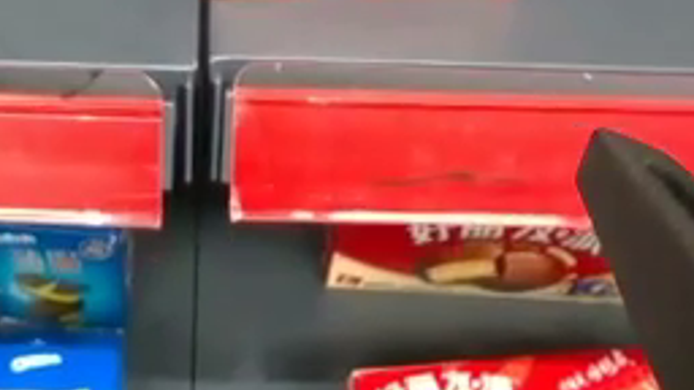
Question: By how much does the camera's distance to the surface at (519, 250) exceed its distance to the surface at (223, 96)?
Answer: Roughly 407 millimeters.

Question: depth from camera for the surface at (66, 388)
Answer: Roughly 471 millimeters.

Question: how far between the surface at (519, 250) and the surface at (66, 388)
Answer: Roughly 334 millimeters.

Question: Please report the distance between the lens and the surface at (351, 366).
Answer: Roughly 646 millimeters.

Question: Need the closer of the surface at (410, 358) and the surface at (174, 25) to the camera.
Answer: The surface at (174, 25).

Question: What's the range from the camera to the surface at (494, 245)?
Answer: Roughly 648 millimeters.

